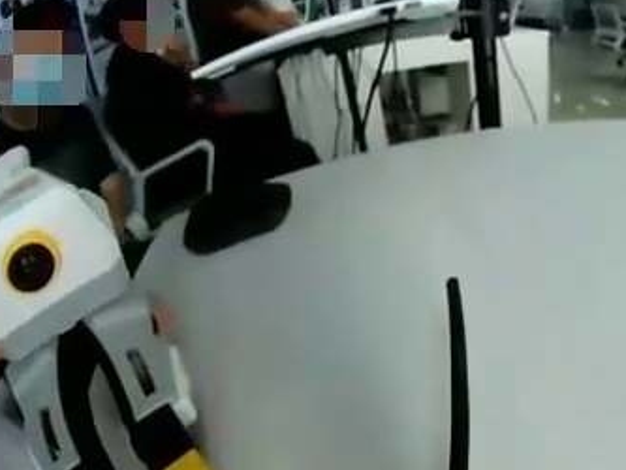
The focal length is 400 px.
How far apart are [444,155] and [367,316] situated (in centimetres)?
21.2

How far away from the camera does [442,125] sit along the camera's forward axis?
214.3cm

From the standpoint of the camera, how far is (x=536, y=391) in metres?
0.132

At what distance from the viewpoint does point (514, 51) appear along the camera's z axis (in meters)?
1.402

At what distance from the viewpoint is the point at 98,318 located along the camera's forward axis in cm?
16.2

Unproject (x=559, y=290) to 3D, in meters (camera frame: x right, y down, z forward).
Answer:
(0.125, 0.025, 0.174)

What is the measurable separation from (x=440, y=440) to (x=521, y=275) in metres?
0.107

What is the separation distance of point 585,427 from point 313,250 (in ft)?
0.664

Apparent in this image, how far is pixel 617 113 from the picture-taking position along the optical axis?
222.7cm

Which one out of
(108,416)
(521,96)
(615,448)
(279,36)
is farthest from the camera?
(521,96)

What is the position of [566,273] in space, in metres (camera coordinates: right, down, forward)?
(0.135, 0.017, 0.182)

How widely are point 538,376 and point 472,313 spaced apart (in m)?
0.050

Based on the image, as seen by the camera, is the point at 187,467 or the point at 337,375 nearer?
the point at 187,467

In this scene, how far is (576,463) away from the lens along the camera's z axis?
101 mm

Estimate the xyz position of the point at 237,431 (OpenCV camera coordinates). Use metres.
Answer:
(-0.040, 0.087, 0.168)

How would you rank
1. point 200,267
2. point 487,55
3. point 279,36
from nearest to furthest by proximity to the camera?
1. point 200,267
2. point 279,36
3. point 487,55

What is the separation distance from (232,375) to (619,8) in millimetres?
5002

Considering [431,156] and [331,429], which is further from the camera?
[431,156]

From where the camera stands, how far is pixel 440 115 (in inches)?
84.12

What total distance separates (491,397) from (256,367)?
118 mm

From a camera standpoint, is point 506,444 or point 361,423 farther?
point 361,423

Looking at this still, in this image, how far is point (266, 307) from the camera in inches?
9.41

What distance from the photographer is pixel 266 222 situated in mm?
317
